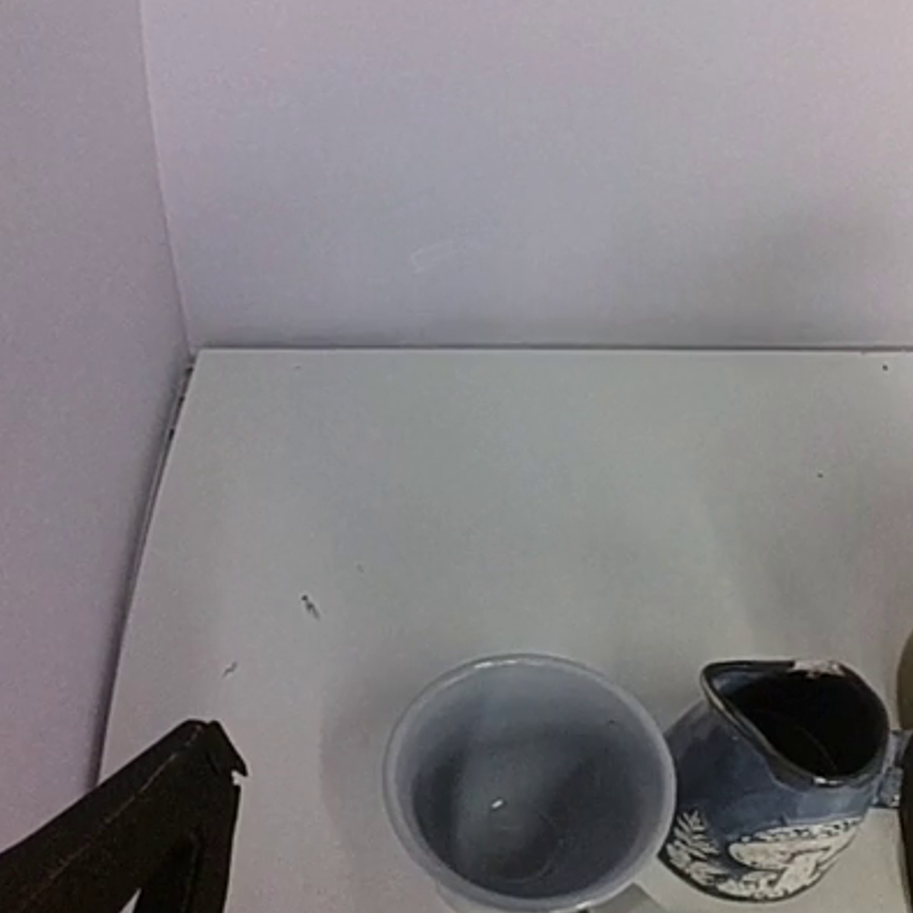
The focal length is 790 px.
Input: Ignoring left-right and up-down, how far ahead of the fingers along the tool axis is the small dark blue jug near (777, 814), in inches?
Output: 3.4 in ahead.
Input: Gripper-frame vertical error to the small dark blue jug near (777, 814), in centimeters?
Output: Go 15.0 cm down.
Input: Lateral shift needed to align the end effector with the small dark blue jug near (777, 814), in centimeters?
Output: Should be 7.0 cm right.
